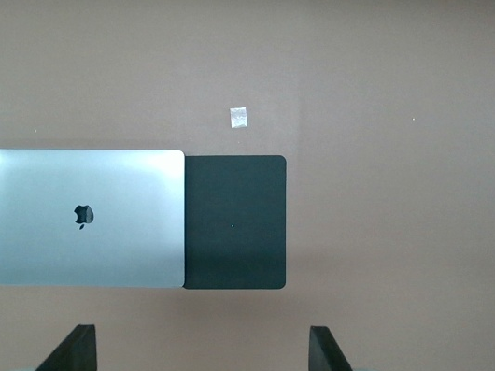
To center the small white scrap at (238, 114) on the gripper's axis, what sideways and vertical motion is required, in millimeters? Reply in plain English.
You'd go 28 millimeters right and 153 millimeters up.
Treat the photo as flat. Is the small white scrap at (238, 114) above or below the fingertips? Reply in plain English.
In the photo, the small white scrap at (238, 114) is above the fingertips.
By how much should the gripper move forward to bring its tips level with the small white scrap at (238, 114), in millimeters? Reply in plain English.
Around 395 millimeters to go.
